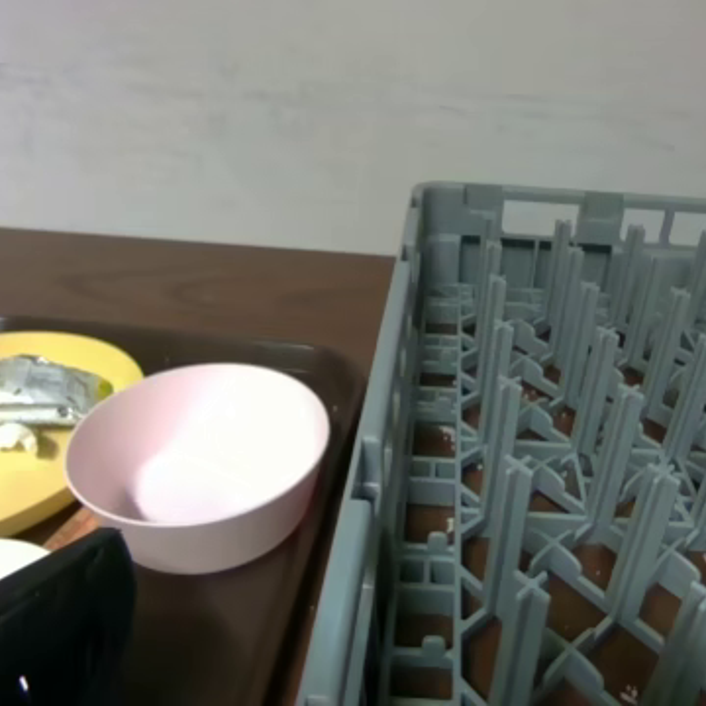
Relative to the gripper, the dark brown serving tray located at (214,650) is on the left.
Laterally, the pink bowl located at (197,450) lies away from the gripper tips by 5.0 inches to the left.
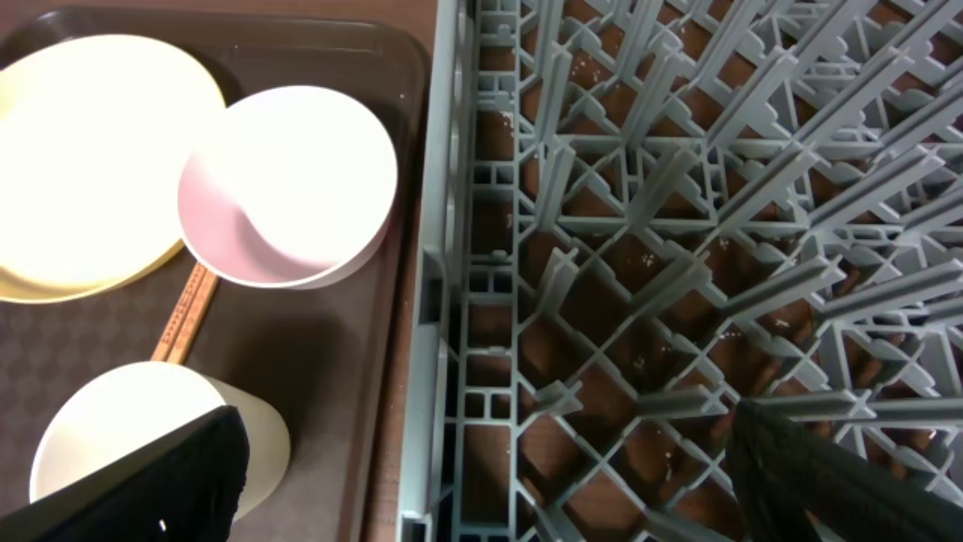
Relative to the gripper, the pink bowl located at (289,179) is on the left.
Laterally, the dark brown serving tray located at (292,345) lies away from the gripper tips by 4.1 inches to the left.
